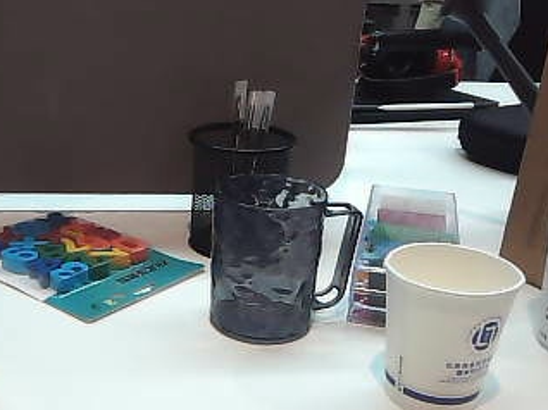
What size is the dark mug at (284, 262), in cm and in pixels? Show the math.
Real span ~ 11.2 cm
Opposite edges: (281, 341), (289, 178)
Span in pixels = sqrt((289 - 281)**2 + (341 - 178)**2) = 163 px
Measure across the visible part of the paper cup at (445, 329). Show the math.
Real span ~ 6.0 cm
Opposite edges: (388, 329), (500, 329)
Span in pixels = 500 - 388 = 112 px
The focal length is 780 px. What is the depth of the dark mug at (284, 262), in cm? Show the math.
Distance = focal length * real span / span in pixels = 780 * 11.2 / 163 = 53.6 cm
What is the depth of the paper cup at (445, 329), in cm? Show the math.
Distance = focal length * real span / span in pixels = 780 * 6.0 / 112 = 41.8 cm
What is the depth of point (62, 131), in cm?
70.4
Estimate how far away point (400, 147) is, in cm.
101.5
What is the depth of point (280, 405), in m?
0.460
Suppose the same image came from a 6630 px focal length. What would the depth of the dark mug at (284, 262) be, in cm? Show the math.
Distance = focal length * real span / span in pixels = 6630 * 11.2 / 163 = 455.6 cm
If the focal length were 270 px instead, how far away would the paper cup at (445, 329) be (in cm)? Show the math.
Distance = focal length * real span / span in pixels = 270 * 6.0 / 112 = 14.5 cm
